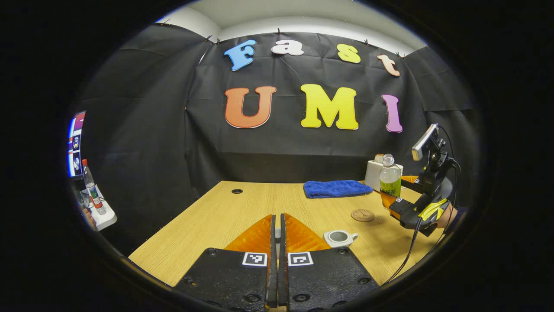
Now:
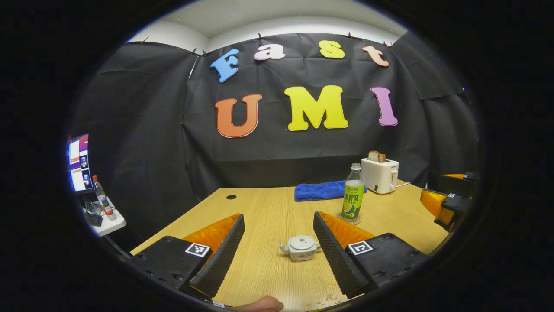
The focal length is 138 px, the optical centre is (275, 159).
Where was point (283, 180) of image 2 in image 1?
[289, 176]
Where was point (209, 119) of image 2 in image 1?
[217, 106]
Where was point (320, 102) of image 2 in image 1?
[334, 102]
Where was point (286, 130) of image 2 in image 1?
[299, 125]
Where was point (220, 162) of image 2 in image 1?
[225, 153]
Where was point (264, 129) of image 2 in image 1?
[276, 122]
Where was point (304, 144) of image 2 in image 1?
[315, 142]
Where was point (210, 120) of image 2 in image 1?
[218, 108]
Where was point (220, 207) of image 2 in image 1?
[227, 202]
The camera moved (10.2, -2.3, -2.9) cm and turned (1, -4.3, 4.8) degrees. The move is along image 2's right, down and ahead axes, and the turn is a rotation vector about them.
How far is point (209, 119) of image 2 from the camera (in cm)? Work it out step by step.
In image 1: (217, 106)
Lens distortion: too large to triangulate
Depth by eye ~ 77.2 cm
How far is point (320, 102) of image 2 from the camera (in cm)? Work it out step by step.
In image 1: (334, 102)
Lens distortion: too large to triangulate
Depth by eye ~ 68.2 cm
